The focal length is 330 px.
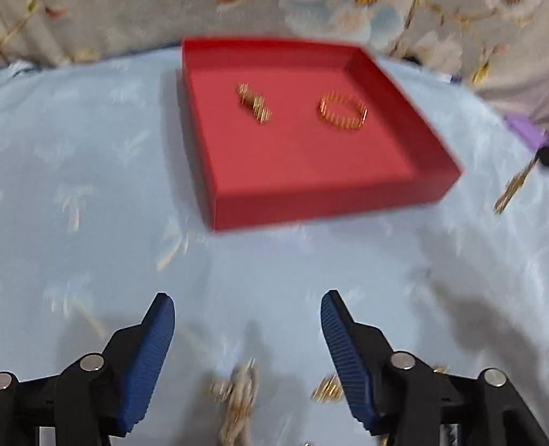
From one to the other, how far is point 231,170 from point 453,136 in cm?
34.1

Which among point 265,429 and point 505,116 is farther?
point 505,116

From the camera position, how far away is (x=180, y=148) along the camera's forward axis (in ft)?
0.991

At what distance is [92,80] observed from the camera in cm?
34.1

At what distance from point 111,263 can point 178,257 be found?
0.162 ft

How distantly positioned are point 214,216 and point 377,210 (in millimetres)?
151

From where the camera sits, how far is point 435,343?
21.5cm

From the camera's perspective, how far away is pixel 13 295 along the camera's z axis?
172mm

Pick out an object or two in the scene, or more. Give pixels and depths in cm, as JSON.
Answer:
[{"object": "blue sheet", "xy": [4, 238], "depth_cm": 19.7}]

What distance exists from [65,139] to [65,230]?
0.124 m

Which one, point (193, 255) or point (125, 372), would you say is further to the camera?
point (193, 255)

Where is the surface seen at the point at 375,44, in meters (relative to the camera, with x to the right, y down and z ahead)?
(0.184, -0.308, 0.499)

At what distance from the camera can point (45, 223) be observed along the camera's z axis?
0.711 ft

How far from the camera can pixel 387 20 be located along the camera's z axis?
45.4 cm

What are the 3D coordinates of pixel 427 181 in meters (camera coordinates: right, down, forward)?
(0.140, -0.036, 0.276)

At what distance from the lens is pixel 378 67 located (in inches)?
14.71

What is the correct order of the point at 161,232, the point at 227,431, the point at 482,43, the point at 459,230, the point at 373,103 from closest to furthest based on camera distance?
the point at 227,431 → the point at 161,232 → the point at 459,230 → the point at 373,103 → the point at 482,43

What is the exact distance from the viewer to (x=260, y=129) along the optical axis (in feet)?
1.077
